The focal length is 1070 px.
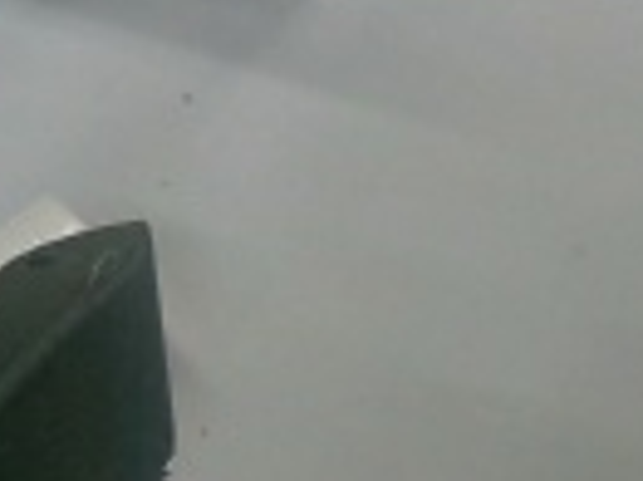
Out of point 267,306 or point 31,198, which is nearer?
point 267,306

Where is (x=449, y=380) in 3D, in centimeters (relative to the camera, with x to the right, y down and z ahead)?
(1.9, 2.1, 15.5)

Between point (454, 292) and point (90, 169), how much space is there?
2.68 inches

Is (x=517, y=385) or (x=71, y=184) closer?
(x=517, y=385)

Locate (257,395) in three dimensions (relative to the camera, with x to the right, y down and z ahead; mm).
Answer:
(-9, 23, 160)

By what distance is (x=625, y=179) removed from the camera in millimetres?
169

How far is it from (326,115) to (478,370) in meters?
0.057

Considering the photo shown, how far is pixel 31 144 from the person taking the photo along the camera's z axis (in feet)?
0.644

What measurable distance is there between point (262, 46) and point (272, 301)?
5.4 cm

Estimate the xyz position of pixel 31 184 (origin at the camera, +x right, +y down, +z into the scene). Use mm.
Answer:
(-48, -9, 191)

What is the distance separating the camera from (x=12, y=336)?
0.082m

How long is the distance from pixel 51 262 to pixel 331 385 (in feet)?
0.229

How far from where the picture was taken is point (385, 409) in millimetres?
155

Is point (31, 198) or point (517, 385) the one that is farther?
point (31, 198)

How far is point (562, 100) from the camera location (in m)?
0.180

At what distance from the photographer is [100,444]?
0.086 meters

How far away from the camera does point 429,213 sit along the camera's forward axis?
0.173m

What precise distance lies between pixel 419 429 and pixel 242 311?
3.5cm

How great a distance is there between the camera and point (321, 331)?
6.46 inches

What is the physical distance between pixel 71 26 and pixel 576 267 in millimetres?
108

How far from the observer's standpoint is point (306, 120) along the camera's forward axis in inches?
7.42
